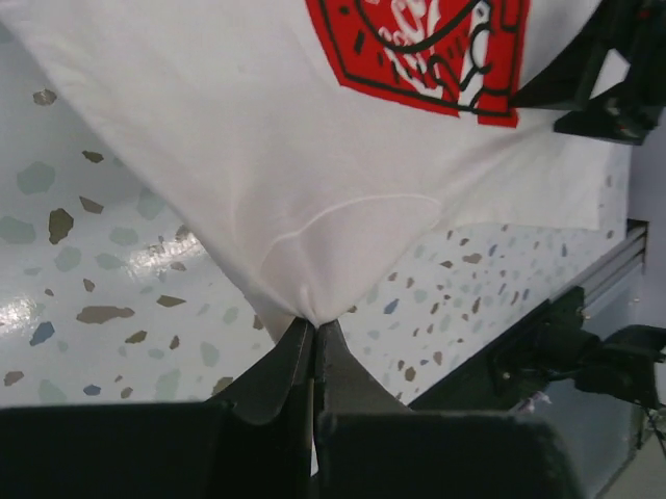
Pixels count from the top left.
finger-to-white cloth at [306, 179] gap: 0.168 m
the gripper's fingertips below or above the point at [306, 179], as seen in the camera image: below
